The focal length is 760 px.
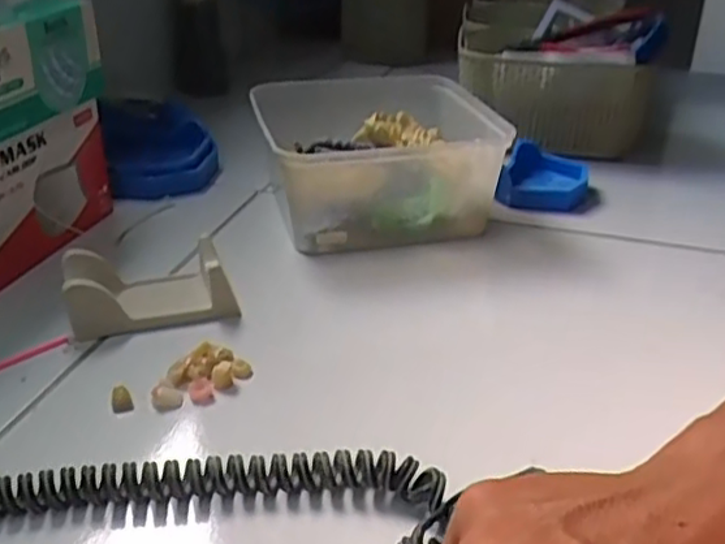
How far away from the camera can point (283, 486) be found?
313mm

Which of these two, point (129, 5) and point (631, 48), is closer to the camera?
point (631, 48)

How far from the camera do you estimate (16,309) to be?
427 mm

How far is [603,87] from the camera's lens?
2.020ft

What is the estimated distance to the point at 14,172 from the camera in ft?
1.46

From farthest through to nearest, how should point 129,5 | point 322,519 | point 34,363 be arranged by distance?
point 129,5 > point 34,363 > point 322,519

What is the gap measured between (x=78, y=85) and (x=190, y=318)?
17.3 centimetres

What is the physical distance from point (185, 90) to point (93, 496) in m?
0.58

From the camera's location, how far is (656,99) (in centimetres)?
69.2

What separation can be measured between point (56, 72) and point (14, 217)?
9.1 cm

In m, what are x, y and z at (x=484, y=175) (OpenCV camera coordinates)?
(0.083, -0.066, 0.520)

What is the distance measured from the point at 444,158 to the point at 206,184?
19.0cm

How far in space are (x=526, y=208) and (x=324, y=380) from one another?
0.626ft

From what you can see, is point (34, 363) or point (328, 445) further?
point (328, 445)

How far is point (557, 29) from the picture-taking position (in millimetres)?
694

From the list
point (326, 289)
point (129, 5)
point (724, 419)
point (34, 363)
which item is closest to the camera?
point (724, 419)

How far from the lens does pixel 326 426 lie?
57.2cm

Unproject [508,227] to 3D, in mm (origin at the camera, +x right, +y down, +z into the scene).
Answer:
(102, -31, 535)

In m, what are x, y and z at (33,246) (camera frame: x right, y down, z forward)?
(-0.202, -0.016, 0.468)

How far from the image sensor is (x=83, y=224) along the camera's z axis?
506mm

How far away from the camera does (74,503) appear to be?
0.31 m

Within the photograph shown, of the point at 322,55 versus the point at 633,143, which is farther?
the point at 322,55

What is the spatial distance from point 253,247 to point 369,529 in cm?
26.1
